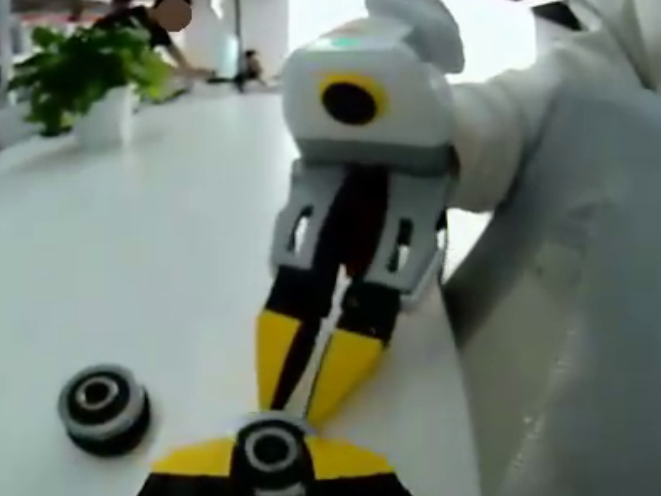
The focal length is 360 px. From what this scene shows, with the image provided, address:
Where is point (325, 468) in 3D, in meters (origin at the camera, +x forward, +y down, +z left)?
(0.085, 0.060, -0.001)

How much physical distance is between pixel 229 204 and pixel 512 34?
5.364 meters

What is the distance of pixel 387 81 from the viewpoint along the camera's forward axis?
12.8cm

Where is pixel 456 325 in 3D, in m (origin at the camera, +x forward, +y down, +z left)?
(0.245, 0.054, -0.093)

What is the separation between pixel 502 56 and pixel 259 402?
17.800 ft

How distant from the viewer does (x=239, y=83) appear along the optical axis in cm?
189.0

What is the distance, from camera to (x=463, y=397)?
0.547ft

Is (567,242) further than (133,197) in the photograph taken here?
No

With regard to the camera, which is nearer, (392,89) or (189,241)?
(392,89)

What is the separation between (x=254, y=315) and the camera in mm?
209

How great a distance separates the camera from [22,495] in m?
0.078

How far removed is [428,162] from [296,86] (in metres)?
0.067

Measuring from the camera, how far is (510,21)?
3.810m

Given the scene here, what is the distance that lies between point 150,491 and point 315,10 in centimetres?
533.0

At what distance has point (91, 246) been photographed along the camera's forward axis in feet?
0.869

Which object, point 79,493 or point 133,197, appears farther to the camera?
point 133,197

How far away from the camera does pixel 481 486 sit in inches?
4.77

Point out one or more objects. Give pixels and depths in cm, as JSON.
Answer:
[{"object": "potted plant", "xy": [93, 69], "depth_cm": 51.5}]
